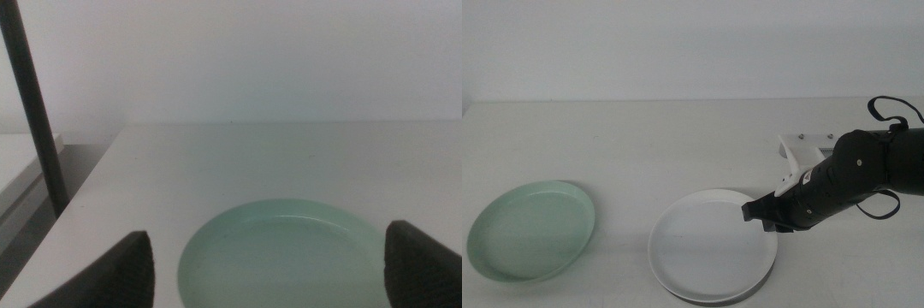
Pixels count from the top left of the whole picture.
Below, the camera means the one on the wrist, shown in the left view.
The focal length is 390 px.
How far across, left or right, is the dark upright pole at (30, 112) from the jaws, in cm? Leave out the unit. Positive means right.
-23.5
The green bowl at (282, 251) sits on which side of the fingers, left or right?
right
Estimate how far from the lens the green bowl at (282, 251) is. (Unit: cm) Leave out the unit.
36.4
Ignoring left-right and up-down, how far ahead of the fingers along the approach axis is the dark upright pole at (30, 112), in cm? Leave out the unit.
28.3
